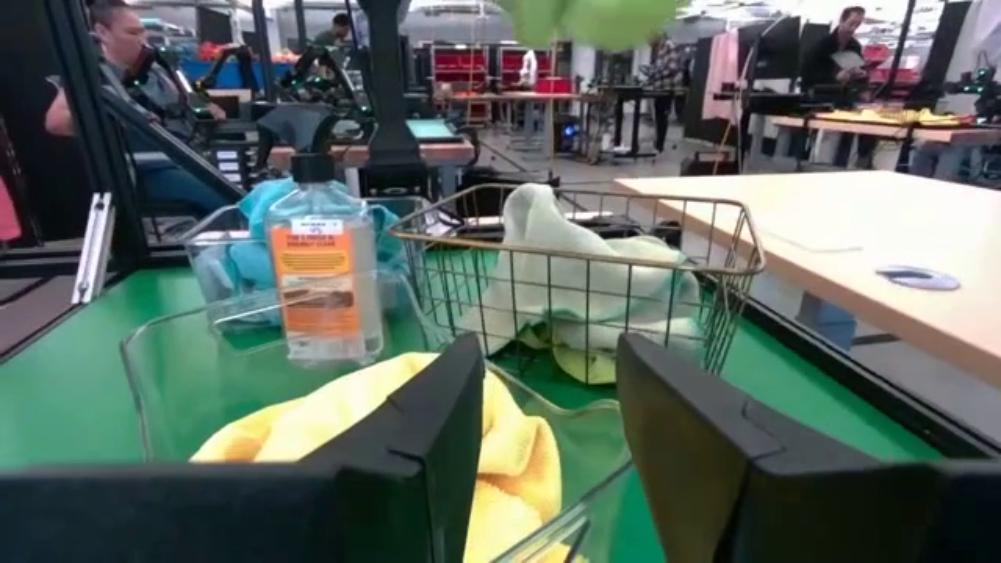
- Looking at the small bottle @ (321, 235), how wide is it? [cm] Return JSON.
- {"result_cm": 8.1}
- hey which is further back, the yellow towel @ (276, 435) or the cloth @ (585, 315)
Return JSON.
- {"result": "cloth"}
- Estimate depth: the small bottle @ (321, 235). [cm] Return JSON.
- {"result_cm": 40.0}
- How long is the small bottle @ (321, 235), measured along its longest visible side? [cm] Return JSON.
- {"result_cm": 17.7}
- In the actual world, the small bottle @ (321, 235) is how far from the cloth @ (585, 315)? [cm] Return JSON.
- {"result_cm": 21.6}
